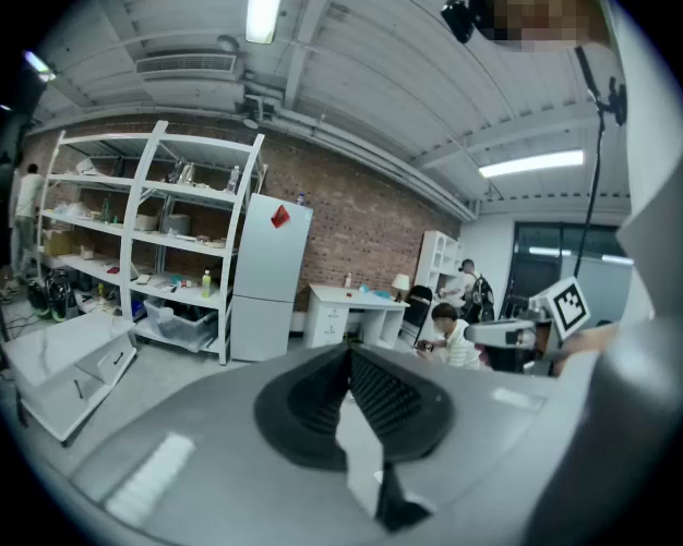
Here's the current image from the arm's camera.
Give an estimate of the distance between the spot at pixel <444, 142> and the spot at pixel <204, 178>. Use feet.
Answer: 9.9
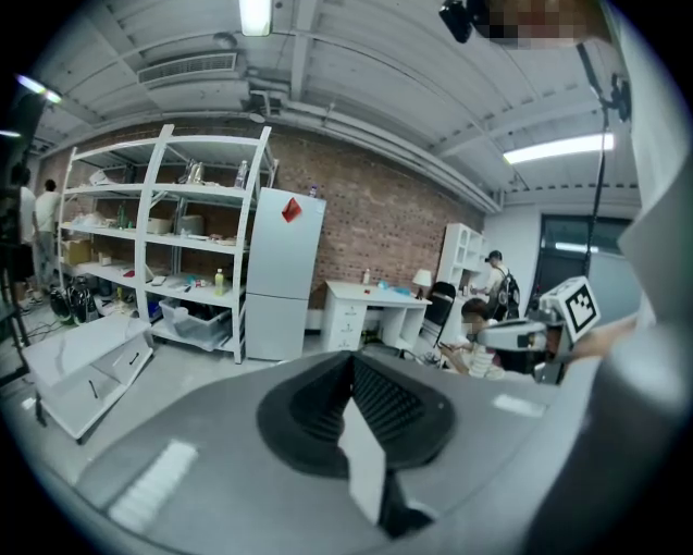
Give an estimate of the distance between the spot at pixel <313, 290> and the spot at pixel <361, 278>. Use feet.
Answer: 2.2
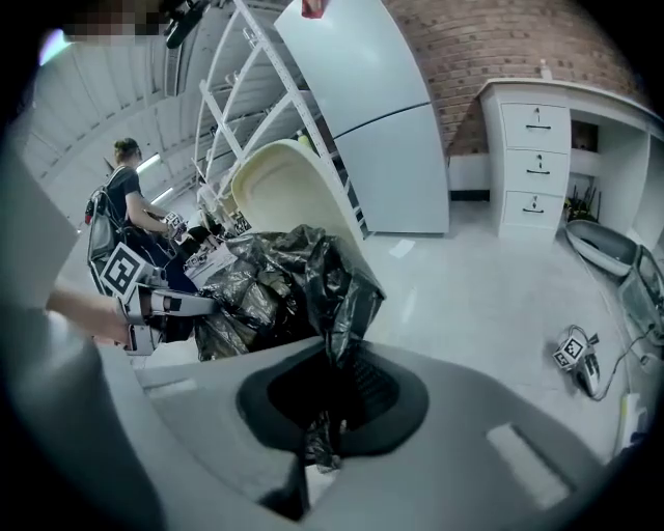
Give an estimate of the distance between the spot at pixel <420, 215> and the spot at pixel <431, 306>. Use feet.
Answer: 1.6
